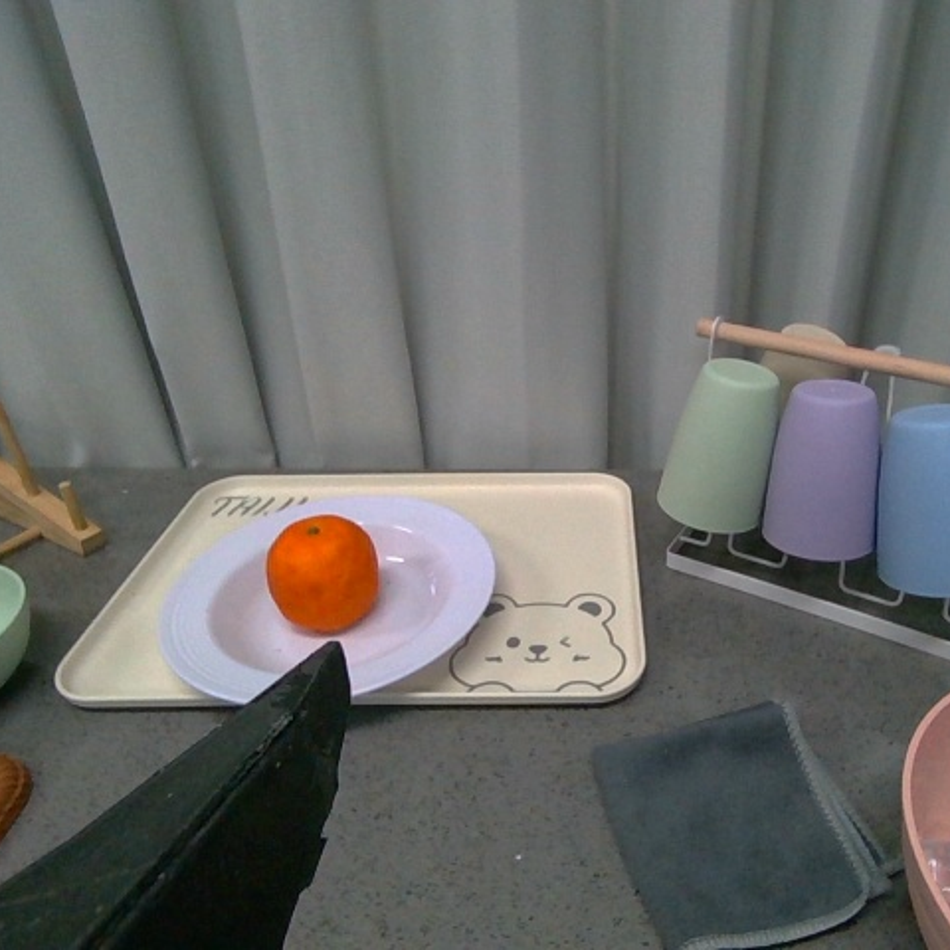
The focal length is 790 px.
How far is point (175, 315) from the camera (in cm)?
66.0
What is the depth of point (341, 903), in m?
0.38
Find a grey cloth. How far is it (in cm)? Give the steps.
Location: (731, 824)
Endpoints: (624, 864), (847, 803)
Size in the image = sqrt((847 - 624)^2 + (864 - 803)^2) = 231 px
Physical size ≈ 12.4 cm
Distance from the camera = focal length * physical size / size in the image = 790 * 12.4 / 231 = 42.4 cm
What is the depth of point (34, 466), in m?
0.77
